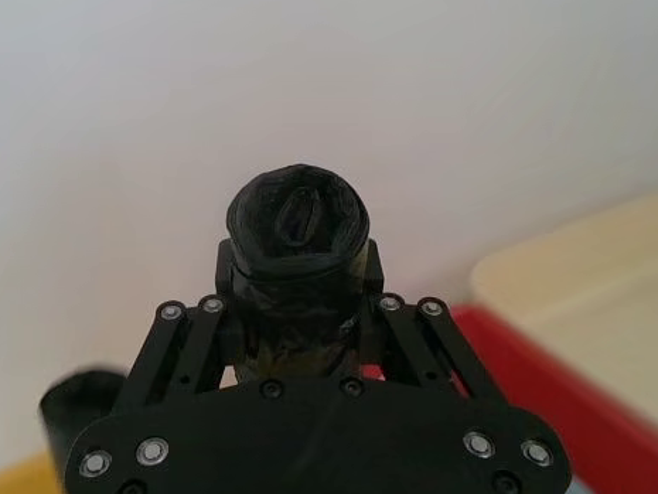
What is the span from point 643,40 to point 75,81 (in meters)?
0.507

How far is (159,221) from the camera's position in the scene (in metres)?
0.378

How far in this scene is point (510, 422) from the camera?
0.373 feet

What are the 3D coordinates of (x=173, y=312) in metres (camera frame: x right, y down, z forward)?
(-0.043, 0.018, 0.153)

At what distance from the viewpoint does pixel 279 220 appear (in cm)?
15.5

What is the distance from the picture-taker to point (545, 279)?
21.50 inches

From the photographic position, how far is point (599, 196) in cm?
60.3

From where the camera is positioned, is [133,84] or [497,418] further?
[133,84]

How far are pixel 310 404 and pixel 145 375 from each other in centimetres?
4.7

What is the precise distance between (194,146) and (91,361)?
0.558ft

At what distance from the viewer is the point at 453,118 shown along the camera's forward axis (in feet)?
1.575

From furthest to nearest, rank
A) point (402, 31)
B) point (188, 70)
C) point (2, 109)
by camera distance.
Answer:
point (402, 31), point (188, 70), point (2, 109)

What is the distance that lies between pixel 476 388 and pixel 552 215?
1.640 ft

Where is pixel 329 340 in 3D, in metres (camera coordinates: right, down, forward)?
(0.000, 0.026, 0.158)

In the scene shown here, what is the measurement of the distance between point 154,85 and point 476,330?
29.5 cm

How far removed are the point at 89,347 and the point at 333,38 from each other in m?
0.281

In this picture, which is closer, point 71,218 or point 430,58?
point 71,218

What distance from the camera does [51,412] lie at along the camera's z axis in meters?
0.242

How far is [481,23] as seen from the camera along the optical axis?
0.446 meters

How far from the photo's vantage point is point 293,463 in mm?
101

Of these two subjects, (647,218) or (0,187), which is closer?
(0,187)

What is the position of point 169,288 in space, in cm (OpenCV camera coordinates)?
(-11.6, 3.0, 39.8)

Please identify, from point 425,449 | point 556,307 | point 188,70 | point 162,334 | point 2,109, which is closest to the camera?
point 425,449
